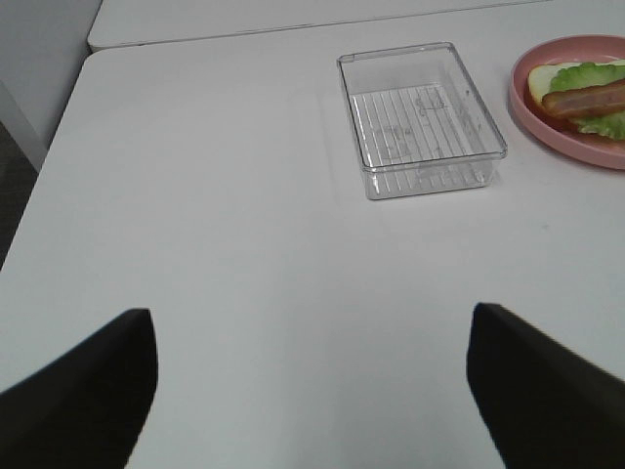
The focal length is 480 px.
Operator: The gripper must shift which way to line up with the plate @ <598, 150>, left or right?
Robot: My answer: right.
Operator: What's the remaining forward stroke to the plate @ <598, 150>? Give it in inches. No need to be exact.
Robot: Close to 14 inches.
